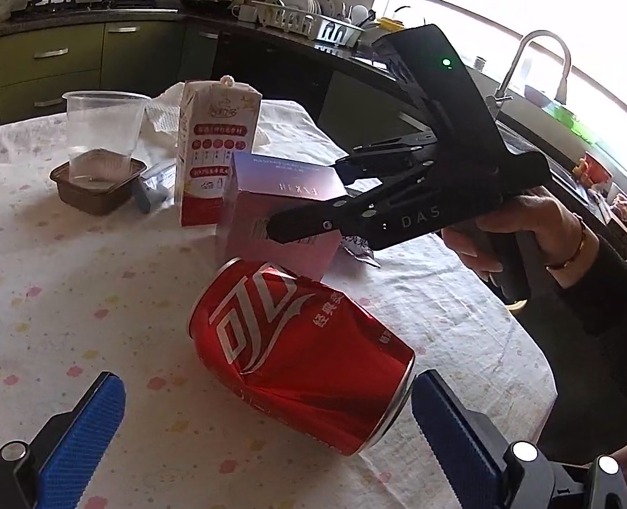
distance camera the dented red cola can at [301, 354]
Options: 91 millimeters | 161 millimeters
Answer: 161 millimeters
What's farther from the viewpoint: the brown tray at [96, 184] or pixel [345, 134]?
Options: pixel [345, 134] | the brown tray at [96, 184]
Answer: pixel [345, 134]
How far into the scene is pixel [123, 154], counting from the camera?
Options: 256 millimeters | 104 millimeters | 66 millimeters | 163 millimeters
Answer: 256 millimeters
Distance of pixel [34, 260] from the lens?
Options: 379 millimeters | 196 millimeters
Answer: 196 millimeters
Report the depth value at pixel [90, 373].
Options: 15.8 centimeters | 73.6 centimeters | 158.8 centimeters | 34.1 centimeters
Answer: 15.8 centimeters
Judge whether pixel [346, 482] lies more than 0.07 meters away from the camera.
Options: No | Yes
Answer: Yes
